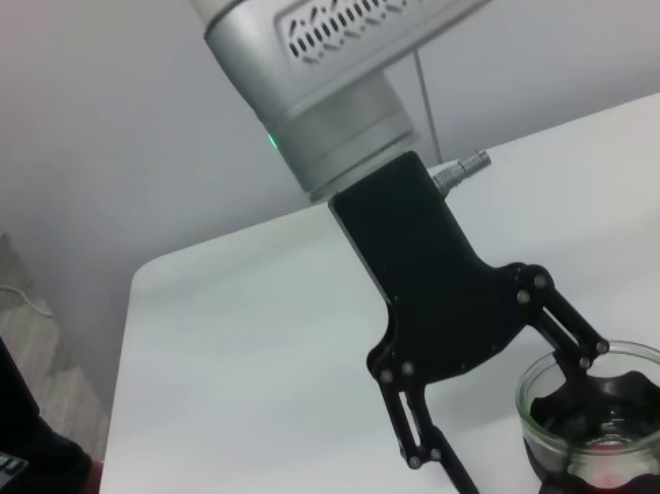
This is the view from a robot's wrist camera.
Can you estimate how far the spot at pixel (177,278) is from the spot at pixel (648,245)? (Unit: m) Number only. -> 0.369
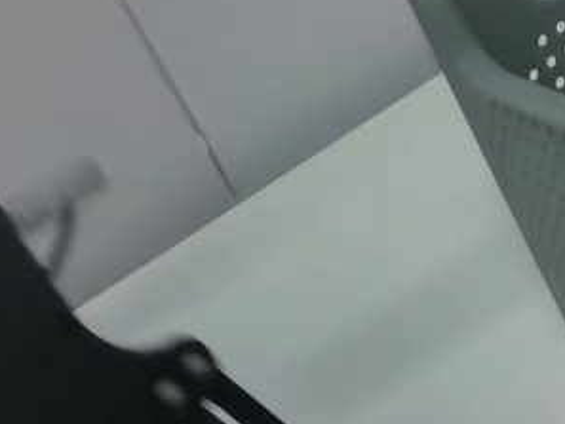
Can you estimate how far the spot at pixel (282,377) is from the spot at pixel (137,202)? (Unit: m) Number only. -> 0.260
